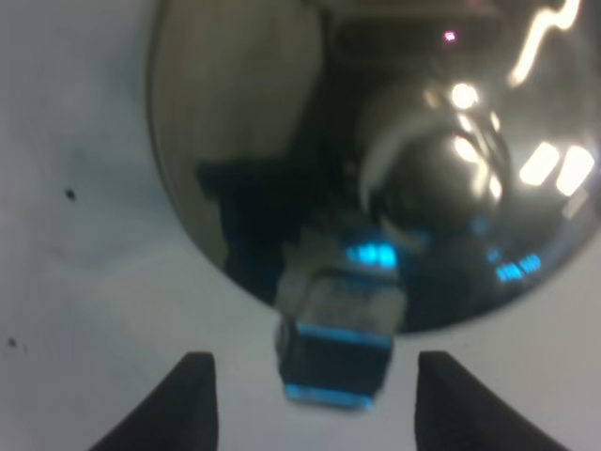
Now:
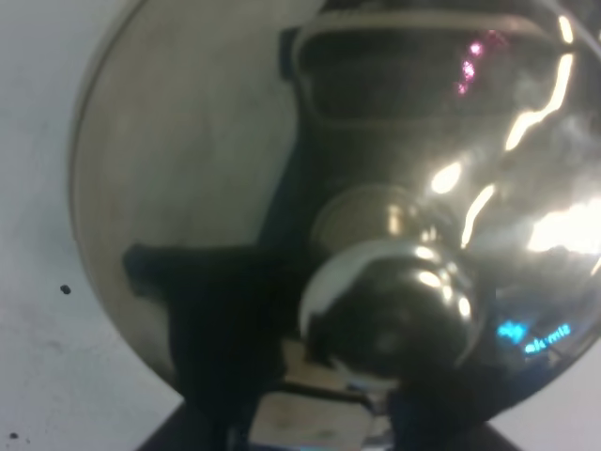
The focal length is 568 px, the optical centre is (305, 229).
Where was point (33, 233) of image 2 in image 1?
[42, 133]
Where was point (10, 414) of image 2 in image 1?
[9, 318]
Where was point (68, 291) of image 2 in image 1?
[72, 195]
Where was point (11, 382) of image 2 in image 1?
[12, 285]
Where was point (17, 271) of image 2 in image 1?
[24, 171]
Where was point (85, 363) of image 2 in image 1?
[88, 268]
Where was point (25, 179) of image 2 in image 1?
[38, 77]
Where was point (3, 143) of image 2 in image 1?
[18, 38]
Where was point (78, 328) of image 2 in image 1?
[82, 232]
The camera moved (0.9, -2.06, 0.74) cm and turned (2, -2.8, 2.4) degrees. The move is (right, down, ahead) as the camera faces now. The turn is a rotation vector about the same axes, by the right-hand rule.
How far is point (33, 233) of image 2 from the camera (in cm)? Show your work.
Match in image 1: (42, 133)
Lens distortion: small
With the camera's turn undone = (42, 133) rotated by (-2, 2.8, -2.4) degrees = (73, 165)
Shift in y = 165 - 233 = -68 px
Pixels from centre = 165 - 229 = -64 px
Depth = (focal length × move down - pixels from centre × move ahead) / shift = (568 × (-2.06) - (-64) × 0.74) / (-68) = (-1170.08 - (-47.36)) / (-68) = -1122.72 / (-68) = 16.5 cm
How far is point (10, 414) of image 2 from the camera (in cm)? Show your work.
Match in image 1: (9, 318)
Lens distortion: small
With the camera's turn undone = (9, 318) rotated by (-2, 2.8, -2.4) degrees = (46, 348)
Shift in y = 348 - 414 = -66 px
Pixels from centre = 348 - 229 = 119 px
Depth = (focal length × move down - pixels from centre × move ahead) / shift = (568 × (-2.06) - 119 × 0.74) / (-66) = (-1170.08 - 88.06) / (-66) = -1258.14 / (-66) = 19.1 cm
